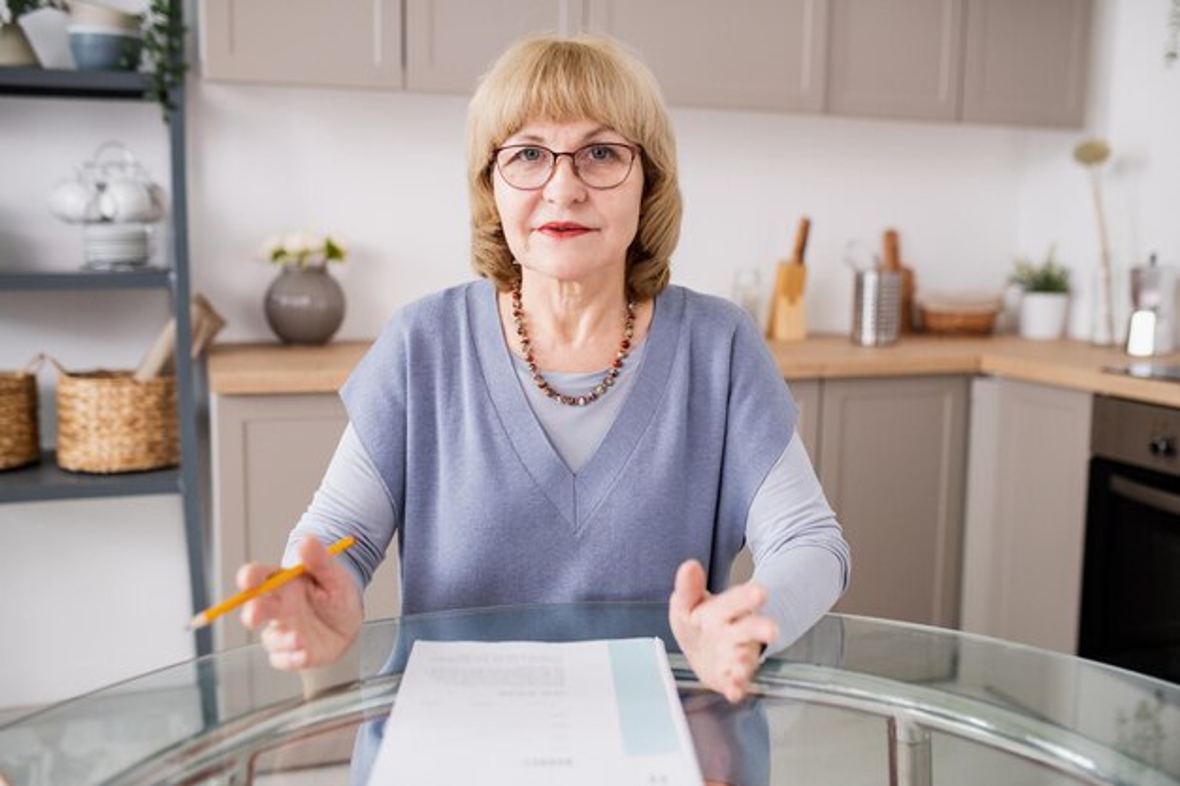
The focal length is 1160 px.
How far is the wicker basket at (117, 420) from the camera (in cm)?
254.9
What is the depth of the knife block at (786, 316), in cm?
327.9
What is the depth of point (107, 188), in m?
2.54
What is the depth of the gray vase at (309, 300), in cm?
283.8
